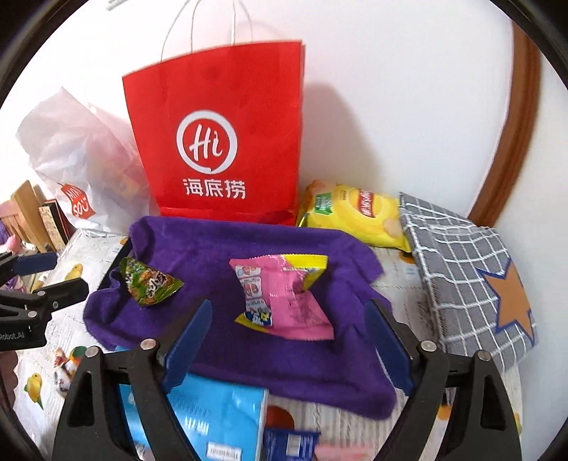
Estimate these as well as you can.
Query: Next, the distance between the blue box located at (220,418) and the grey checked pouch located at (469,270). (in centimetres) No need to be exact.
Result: 40 centimetres
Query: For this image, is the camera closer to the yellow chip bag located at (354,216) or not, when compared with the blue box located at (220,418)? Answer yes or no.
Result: no
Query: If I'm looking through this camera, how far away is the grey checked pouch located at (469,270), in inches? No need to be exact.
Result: 11 inches
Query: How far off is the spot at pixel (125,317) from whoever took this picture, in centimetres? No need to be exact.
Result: 22 centimetres
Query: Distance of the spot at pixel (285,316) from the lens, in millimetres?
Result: 203 millimetres
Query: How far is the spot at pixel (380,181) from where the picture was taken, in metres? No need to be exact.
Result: 0.38 metres
